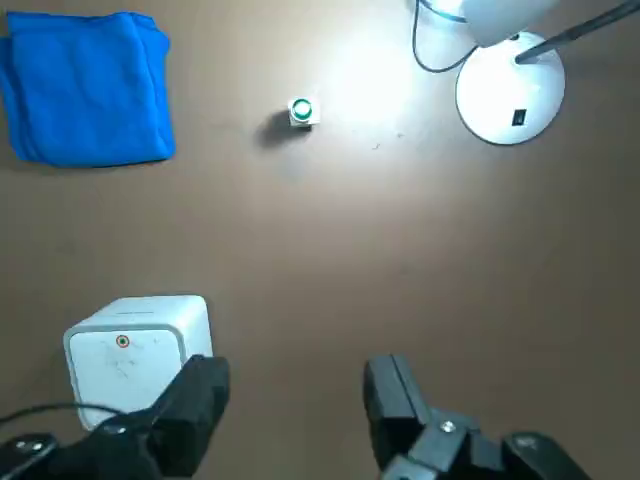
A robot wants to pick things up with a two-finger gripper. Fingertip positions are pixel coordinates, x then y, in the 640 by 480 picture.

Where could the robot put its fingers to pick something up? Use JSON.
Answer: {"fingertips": [[302, 92], [306, 132]]}

